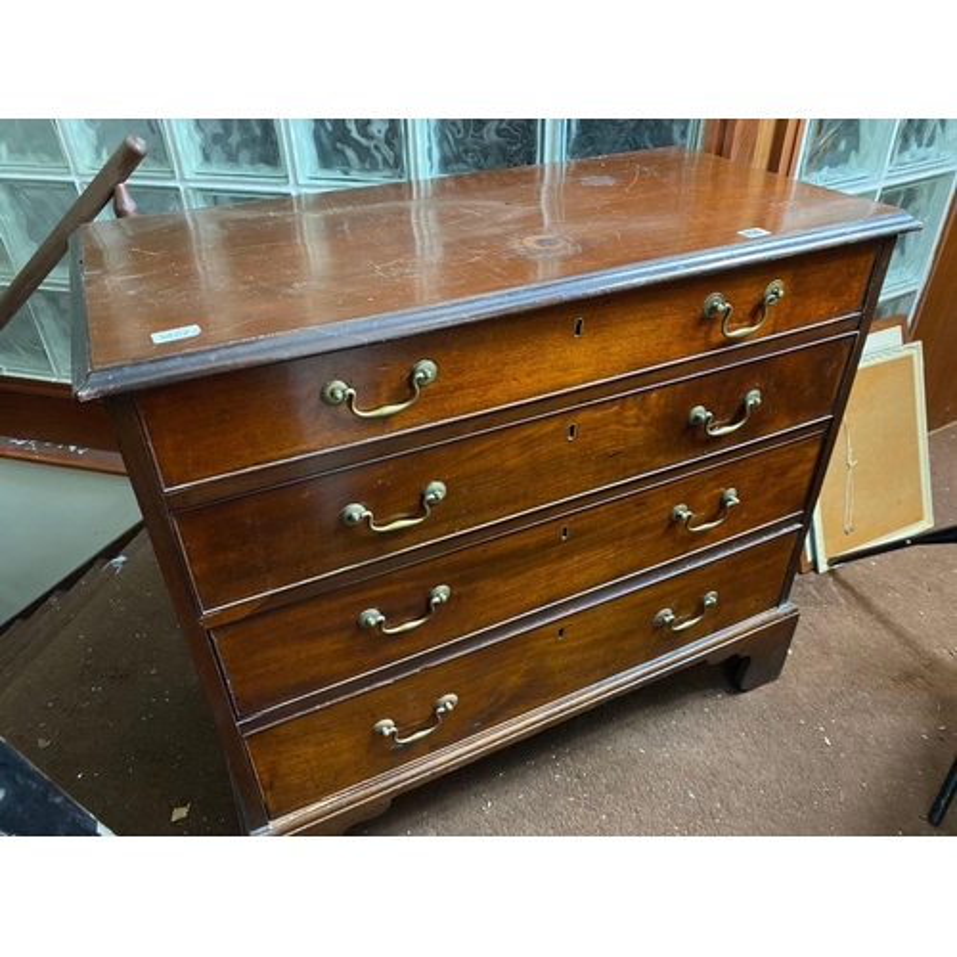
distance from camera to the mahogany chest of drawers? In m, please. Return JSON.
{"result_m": 1.13}
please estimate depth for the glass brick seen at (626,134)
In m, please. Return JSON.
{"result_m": 1.59}
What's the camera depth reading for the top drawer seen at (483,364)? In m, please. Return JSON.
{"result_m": 1.08}
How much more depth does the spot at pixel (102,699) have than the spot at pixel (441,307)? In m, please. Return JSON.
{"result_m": 0.64}
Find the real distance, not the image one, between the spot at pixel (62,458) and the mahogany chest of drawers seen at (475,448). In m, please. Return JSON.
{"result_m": 1.34}
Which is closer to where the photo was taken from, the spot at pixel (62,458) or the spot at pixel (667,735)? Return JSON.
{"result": "spot at pixel (667,735)"}
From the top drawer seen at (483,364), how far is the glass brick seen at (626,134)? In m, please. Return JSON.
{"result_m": 0.68}
